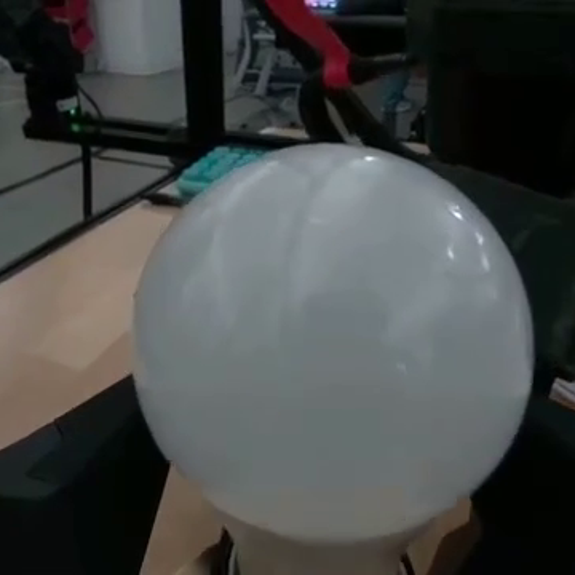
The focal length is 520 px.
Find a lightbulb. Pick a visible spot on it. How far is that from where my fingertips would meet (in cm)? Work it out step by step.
Where the fingertips would meet: at (308, 379), depth ≈ 10.9 cm
Lightbulb: at (336, 333), depth ≈ 5.4 cm
Forward = object depth − fingertip depth = 5.4 − 10.9 = -5.5 cm
Right of the fingertips ≈ -0.2 cm
Down from the fingertips ≈ -1.4 cm
Straight-line distance = √(forward² + right² + down²) = √((-5.5)² + (-0.2)² + (-1.4)²) = 5.7 cm
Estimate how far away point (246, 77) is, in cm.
340.3
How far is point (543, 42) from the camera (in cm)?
13.0
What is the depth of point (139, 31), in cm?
416.1
